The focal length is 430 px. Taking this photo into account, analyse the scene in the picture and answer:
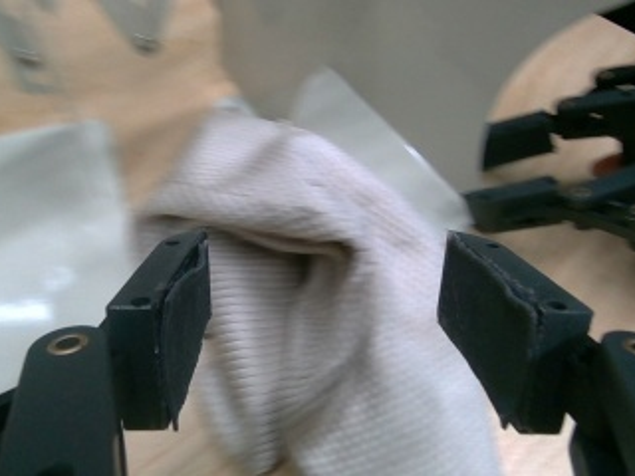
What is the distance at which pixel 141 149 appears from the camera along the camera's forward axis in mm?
214

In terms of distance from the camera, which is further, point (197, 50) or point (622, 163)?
point (197, 50)

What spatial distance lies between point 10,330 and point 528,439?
20.3 centimetres

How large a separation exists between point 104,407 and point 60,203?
169 millimetres

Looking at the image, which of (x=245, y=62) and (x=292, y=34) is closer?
(x=292, y=34)

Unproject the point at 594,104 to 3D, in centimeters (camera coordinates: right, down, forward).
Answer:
(12.7, -6.2, 20.7)

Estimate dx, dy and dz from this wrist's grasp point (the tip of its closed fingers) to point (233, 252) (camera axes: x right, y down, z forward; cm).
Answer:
(-3.3, -0.2, 5.0)

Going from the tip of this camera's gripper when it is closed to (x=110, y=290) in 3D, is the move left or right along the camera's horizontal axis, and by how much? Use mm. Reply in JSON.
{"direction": "left", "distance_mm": 86}

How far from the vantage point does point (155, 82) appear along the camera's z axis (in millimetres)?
243

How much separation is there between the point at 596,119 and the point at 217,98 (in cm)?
19.3

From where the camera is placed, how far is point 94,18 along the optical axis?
26.6cm

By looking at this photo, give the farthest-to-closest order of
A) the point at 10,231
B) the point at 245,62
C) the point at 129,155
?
the point at 245,62 → the point at 129,155 → the point at 10,231

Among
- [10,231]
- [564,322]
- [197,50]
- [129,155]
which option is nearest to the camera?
[564,322]

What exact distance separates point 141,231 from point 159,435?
0.083m

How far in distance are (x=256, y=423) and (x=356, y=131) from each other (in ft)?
0.507

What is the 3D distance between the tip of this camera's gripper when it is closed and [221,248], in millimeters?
61

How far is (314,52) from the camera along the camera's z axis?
8.69 inches

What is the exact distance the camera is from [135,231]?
184 millimetres

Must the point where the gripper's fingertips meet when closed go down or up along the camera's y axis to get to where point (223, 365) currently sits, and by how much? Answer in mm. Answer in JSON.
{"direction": "down", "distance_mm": 42}

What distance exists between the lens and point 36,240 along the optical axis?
0.177 m

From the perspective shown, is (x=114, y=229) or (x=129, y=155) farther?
(x=129, y=155)

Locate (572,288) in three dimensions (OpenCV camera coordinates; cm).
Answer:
(12.1, 2.4, 21.4)

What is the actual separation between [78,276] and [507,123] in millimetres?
214

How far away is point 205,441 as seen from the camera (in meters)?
0.149

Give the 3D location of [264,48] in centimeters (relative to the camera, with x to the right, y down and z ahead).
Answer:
(-2.8, -10.1, 22.7)

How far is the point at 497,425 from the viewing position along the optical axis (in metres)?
0.170

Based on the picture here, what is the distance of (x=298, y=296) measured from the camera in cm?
17.2
